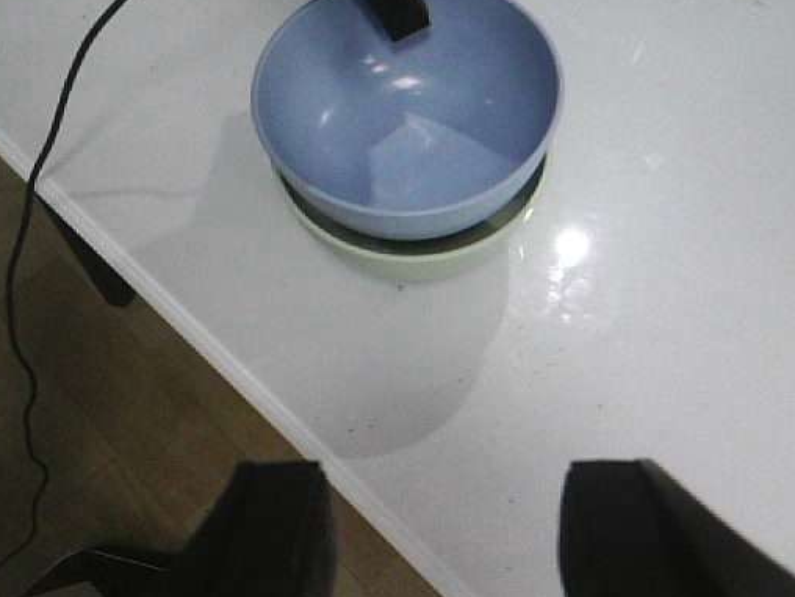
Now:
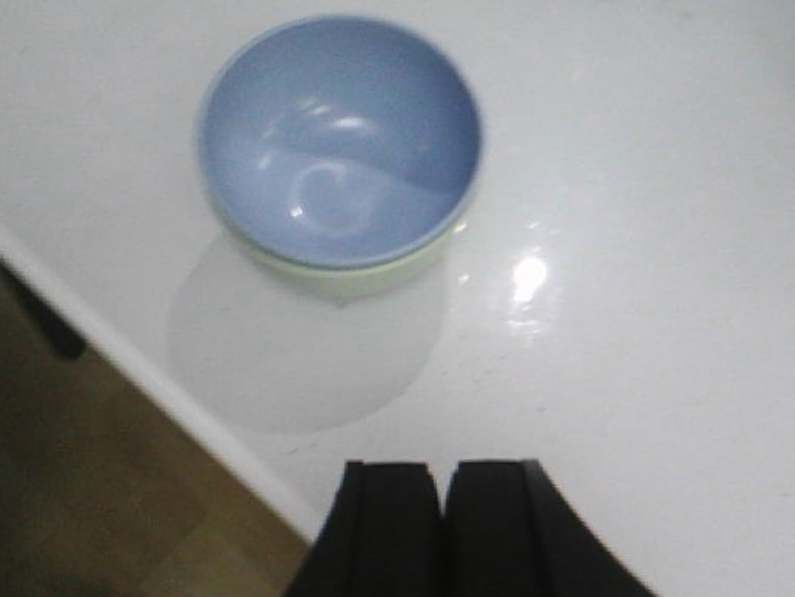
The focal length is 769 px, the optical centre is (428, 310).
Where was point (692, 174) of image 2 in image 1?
[767, 164]
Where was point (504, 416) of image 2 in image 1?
[560, 408]
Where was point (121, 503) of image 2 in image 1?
[169, 444]
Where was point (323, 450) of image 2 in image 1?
[381, 432]
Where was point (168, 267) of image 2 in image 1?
[231, 240]
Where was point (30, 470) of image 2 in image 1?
[83, 407]
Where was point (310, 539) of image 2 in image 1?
[364, 520]
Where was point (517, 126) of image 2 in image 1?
[586, 105]
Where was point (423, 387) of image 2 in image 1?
[479, 375]
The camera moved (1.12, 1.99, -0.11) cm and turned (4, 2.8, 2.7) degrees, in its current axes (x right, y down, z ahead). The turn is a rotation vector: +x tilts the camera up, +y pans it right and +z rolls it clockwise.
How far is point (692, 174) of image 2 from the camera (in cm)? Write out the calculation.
In image 1: (767, 164)
Lens distortion: small
Corrected for the turn = (767, 164) rotated by (-4, -2.8, -2.7) degrees = (714, 207)
Parallax in y = 207 - 174 = 33 px
Pixels from centre = 207 - 310 = -103 px
Depth = (focal length * move down - pixels from centre * move ahead) / parallax = (769 * 1.99 - (-103) * (-0.11)) / 33 = (1530.31 - 11.33) / 33 = 1518.98 / 33 = 46.0 cm
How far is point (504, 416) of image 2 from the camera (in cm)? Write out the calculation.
In image 1: (560, 408)
Lens distortion: small
Corrected for the turn = (560, 408) rotated by (-4, -2.8, -2.7) degrees = (529, 457)
Parallax in y = 457 - 416 = 41 px
Pixels from centre = 457 - 310 = 147 px
Depth = (focal length * move down - pixels from centre * move ahead) / parallax = (769 * 1.99 - 147 * (-0.11)) / 41 = (1530.31 - (-16.17)) / 41 = 1546.48 / 41 = 37.7 cm
